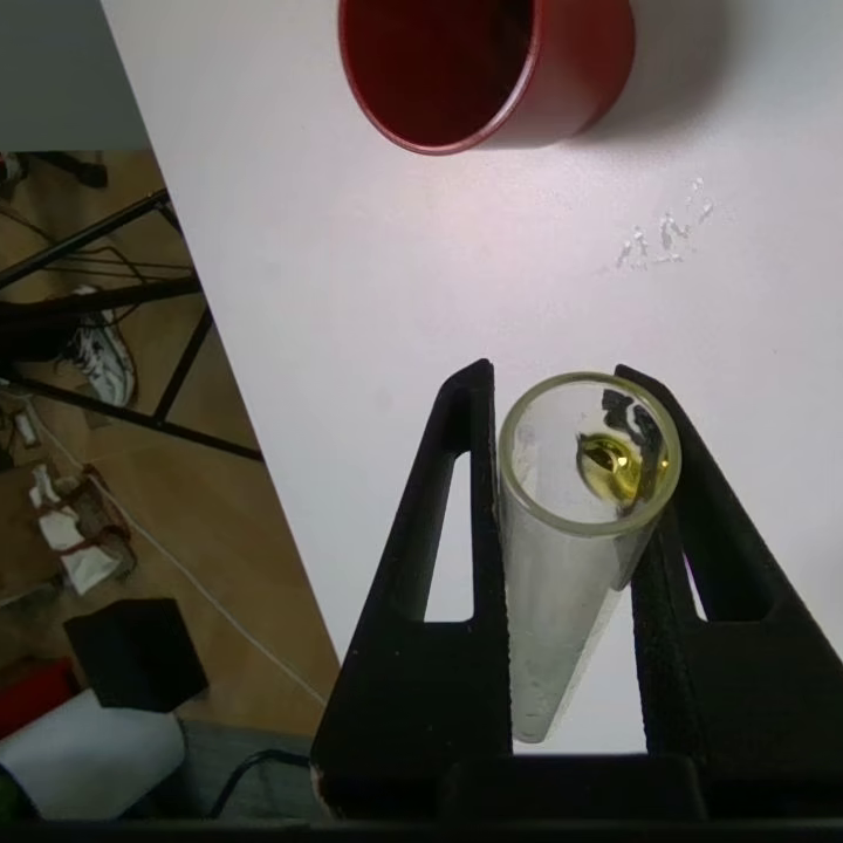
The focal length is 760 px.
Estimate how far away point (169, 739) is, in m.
2.360
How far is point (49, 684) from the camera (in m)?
2.537
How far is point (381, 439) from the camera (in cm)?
43.9
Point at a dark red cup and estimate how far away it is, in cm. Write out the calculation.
Location: (474, 72)
Endpoints: (348, 77), (626, 77)
Apparent span = 626 − 348 = 278 px
Real span ≈ 10.6 cm
Distance from the camera = focal length × real span ÷ apparent span = 760 × 10.6 ÷ 278 = 29.0 cm
